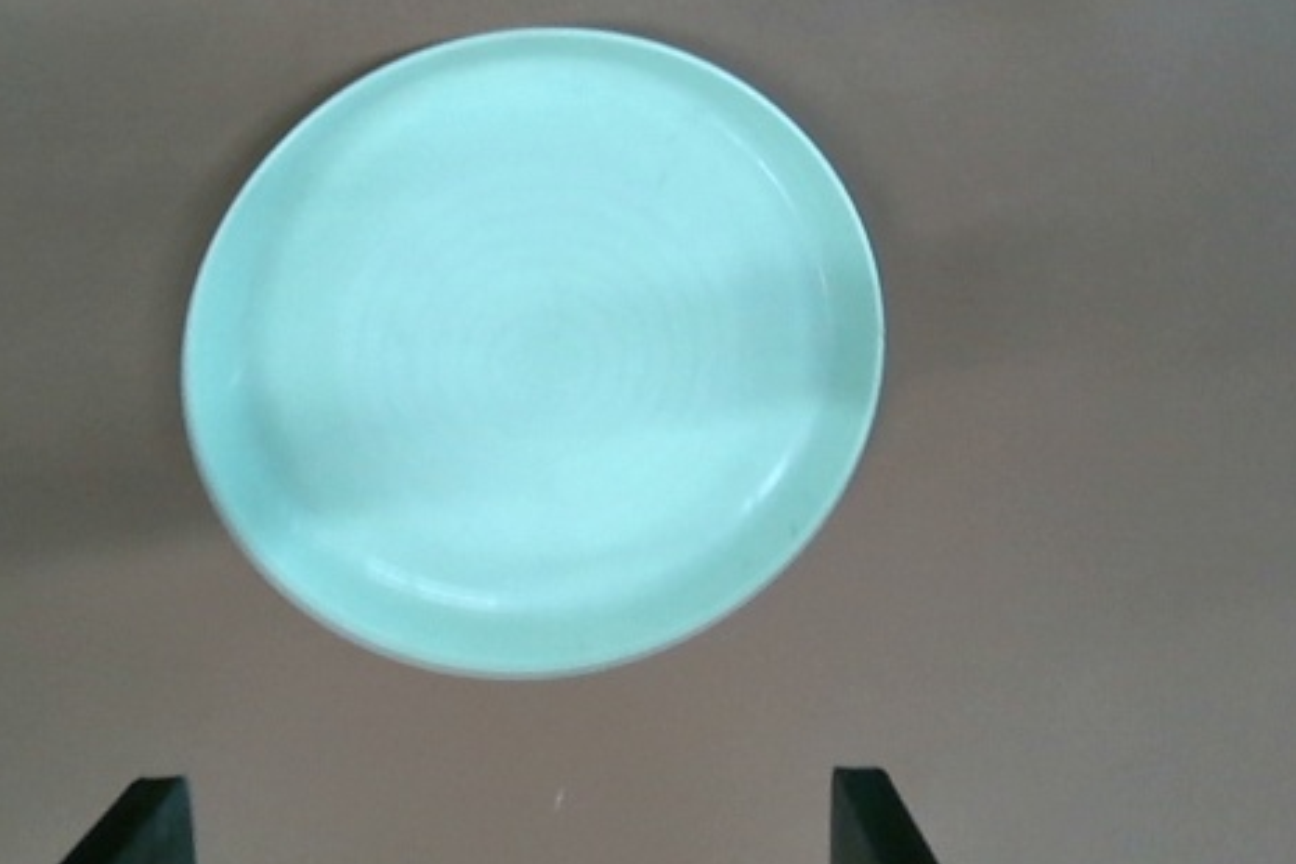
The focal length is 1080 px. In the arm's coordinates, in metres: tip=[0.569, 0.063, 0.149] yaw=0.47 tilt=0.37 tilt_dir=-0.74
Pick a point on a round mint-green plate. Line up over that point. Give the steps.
Round mint-green plate: pixel (530, 360)
Spot straight below the gripper: (471, 383)
Error right in the image: about 0.017 m
Error up in the image: about 0.006 m
Image right, in the arm's axes = (cos(yaw), sin(yaw)) = (cos(0.47), sin(0.47)) = (0.892, 0.453)
Image up, in the arm's axes = (-sin(yaw), cos(yaw)) = (-0.453, 0.892)
Move = error right * image right + error up * image up = 0.017 * (0.892, 0.453) + 0.006 * (-0.453, 0.892) = (0.012, 0.013) m
Goal = tip + move = (0.569, 0.063) + (0.012, 0.013) = (0.581, 0.076) m
Length of the move = sqrt(0.012^2 + 0.013^2) = 0.018 m
Lined up already (within 0.02 m)? 0.018 < 0.02, so yes
